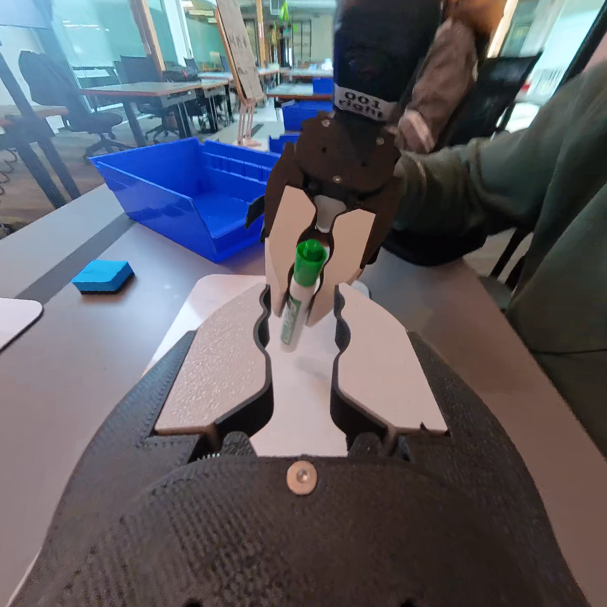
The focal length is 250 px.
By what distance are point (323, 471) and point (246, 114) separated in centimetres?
122.6

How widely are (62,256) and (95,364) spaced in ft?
0.832

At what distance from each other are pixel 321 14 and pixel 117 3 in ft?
11.077

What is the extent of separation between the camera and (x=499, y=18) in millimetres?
611

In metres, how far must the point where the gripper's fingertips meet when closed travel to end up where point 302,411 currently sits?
0.127

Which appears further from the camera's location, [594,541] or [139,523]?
[594,541]

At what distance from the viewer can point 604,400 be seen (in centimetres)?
20.7

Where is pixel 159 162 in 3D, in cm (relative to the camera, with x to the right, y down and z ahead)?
(-28.3, -27.8, 50.2)

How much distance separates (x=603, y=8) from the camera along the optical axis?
42.6 centimetres

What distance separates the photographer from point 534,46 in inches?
152.29

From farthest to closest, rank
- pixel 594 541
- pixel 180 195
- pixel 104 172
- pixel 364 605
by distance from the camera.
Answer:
pixel 104 172 → pixel 180 195 → pixel 594 541 → pixel 364 605

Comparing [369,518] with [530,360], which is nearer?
[369,518]

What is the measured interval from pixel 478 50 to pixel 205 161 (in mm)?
737

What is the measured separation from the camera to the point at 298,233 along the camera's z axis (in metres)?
0.179

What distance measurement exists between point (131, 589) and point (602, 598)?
0.833 ft

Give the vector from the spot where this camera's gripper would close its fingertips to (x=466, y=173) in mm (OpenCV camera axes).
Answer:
(220, -166, 199)

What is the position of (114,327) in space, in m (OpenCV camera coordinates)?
(-0.215, 0.027, 0.290)

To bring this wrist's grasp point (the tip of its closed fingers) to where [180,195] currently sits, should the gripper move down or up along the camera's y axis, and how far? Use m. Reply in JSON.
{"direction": "up", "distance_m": 0.122}

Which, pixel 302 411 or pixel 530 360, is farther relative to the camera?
pixel 530 360

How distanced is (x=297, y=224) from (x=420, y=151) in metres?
0.781

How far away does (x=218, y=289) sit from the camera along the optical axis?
0.336 meters

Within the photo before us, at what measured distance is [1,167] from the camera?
9.742 ft

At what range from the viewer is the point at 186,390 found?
7.1 centimetres

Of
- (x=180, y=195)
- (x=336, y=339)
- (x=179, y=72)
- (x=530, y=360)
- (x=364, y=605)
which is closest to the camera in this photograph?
(x=364, y=605)

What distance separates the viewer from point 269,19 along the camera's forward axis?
15.979 ft

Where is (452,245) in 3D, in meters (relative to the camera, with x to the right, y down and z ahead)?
(0.224, -0.087, 0.383)

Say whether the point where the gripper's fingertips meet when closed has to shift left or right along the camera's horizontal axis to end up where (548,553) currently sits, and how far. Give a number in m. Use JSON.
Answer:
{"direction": "right", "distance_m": 0.043}
